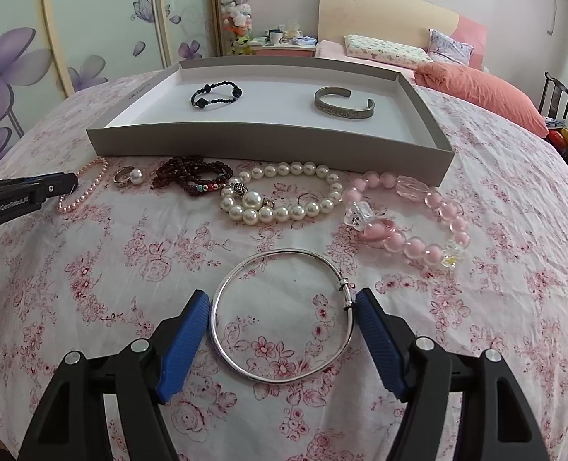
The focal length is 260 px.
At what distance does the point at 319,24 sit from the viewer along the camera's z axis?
5.016ft

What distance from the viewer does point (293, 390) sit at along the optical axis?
0.316ft

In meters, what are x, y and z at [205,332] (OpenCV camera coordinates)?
(-0.038, 0.049, 0.112)

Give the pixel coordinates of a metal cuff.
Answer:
[344,103]

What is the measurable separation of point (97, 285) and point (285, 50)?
197.1cm

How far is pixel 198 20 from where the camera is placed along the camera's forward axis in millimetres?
1361

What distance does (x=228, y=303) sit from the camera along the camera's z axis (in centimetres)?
12.2

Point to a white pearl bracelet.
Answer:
(284, 198)

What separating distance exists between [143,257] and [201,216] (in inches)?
1.79

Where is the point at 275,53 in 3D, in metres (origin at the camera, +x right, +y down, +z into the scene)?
(-0.060, -1.320, 1.575)

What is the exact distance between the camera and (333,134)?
0.16m

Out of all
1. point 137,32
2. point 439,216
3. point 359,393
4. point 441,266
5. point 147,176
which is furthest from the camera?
point 137,32

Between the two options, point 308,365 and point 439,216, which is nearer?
point 308,365

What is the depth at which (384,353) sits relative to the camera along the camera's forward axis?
0.08 meters

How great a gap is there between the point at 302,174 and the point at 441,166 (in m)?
0.11

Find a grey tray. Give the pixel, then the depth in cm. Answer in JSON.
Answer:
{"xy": [268, 142], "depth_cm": 17.0}

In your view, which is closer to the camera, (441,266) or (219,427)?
(219,427)

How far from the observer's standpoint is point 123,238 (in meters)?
0.15

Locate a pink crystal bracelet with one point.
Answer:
(412, 216)

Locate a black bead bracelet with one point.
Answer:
(216, 92)

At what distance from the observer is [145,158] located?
200 millimetres

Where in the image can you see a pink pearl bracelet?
(81,183)

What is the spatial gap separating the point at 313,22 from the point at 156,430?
7.675 feet
